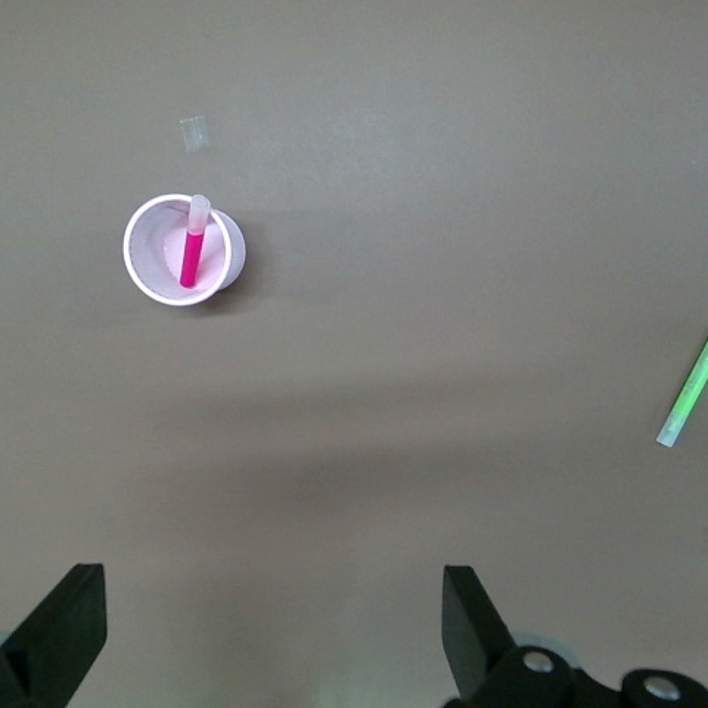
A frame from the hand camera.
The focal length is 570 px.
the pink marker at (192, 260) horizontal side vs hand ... Left.
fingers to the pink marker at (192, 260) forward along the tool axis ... 36 centimeters.
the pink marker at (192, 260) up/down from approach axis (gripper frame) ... Up: 12 centimeters.
